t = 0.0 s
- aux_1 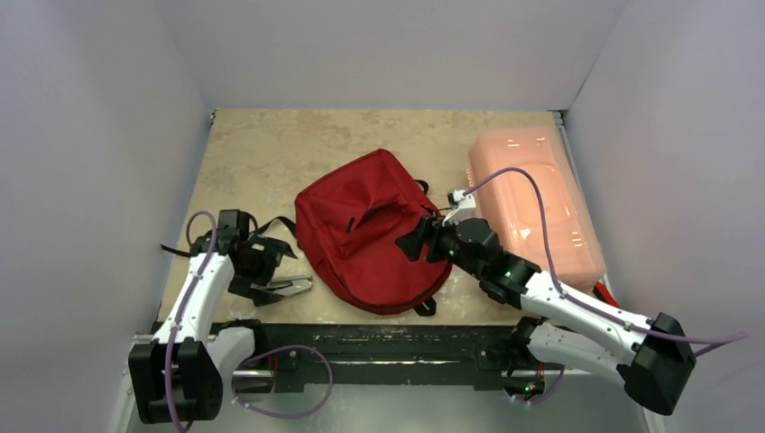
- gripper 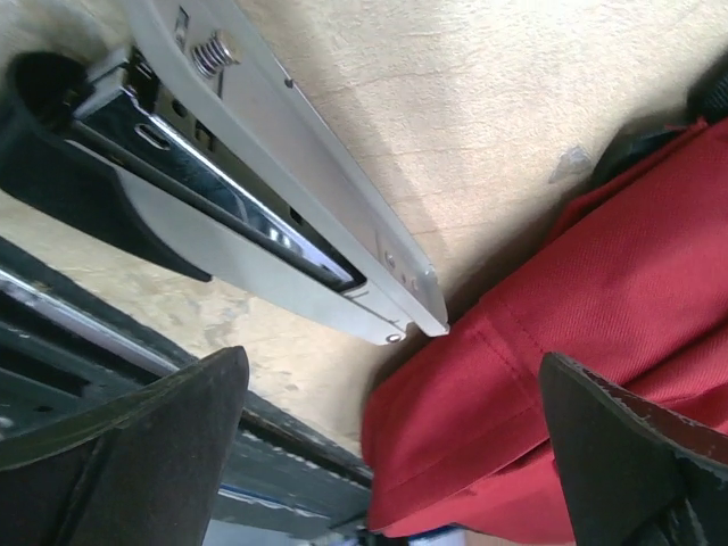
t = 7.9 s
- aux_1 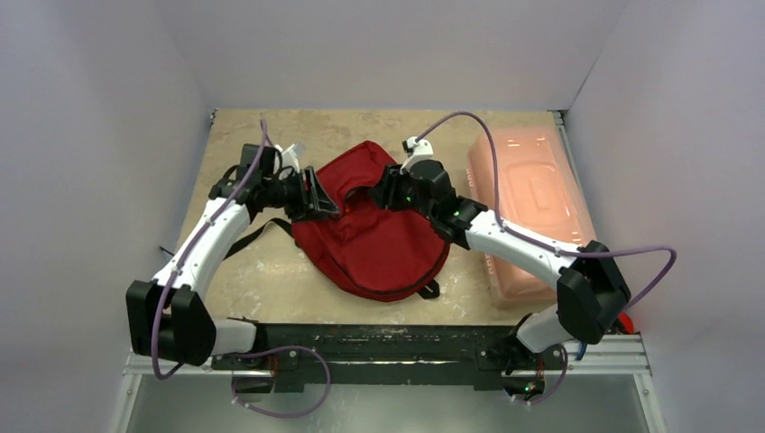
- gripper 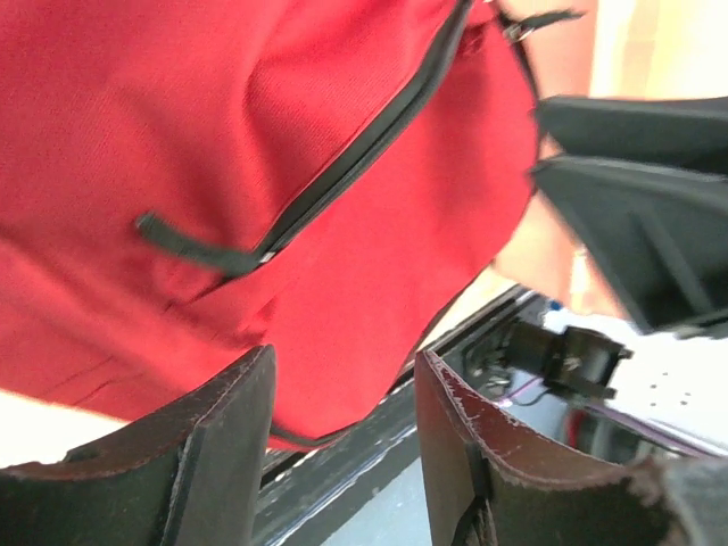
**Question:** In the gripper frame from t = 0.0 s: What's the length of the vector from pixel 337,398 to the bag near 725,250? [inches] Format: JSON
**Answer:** {"result_in": 8.6}

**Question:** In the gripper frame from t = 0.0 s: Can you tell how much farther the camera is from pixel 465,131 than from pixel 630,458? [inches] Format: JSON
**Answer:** {"result_in": 3.0}

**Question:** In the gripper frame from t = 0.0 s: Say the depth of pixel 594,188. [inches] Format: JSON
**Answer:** {"result_in": 7.3}

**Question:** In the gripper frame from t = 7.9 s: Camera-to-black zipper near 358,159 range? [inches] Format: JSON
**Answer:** {"result_in": 6.9}

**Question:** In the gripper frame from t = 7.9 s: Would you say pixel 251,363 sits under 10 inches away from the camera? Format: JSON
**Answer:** {"result": true}

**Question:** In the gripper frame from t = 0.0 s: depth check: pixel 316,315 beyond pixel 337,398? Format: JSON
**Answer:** {"result": false}

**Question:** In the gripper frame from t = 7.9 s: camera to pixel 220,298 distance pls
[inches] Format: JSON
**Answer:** {"result_in": 7.8}

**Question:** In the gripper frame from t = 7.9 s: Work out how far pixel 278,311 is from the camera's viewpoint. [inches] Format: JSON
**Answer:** {"result_in": 10.2}

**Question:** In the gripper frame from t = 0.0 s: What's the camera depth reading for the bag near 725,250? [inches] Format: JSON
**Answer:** {"result_in": 6.1}

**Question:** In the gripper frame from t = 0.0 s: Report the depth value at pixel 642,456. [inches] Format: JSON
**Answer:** {"result_in": 2.9}

